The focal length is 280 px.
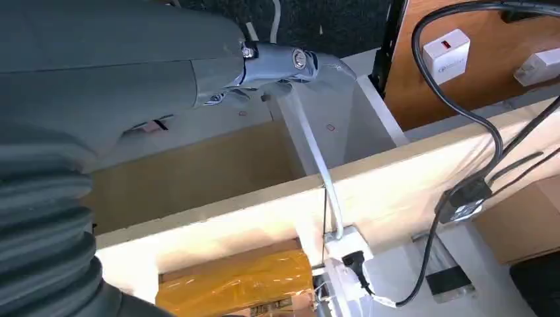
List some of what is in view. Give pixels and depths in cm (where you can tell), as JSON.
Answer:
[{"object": "white cable", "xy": [324, 172]}, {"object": "power strip", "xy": [339, 246], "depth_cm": 53.4}]

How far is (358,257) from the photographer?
0.56 m
